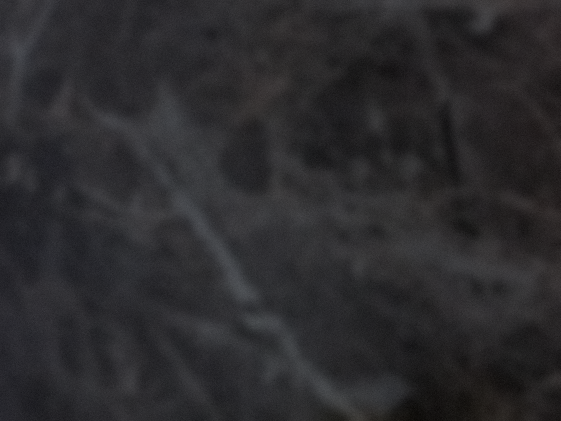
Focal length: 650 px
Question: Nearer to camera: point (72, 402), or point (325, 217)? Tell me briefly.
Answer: Should be point (325, 217).

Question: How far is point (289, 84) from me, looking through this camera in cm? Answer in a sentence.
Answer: Its depth is about 14.0 cm.

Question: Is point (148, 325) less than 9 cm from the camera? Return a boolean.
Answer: False

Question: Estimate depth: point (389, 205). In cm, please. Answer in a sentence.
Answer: Its depth is about 12.2 cm.

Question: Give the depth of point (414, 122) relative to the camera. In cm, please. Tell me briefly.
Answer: Close to 12.1 cm.

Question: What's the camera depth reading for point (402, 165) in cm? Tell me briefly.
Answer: About 12.1 cm from the camera.

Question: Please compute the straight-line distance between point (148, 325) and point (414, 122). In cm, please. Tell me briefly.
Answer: Roughly 8.5 cm.

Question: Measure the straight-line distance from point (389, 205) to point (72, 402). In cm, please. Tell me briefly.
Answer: 11.7 cm

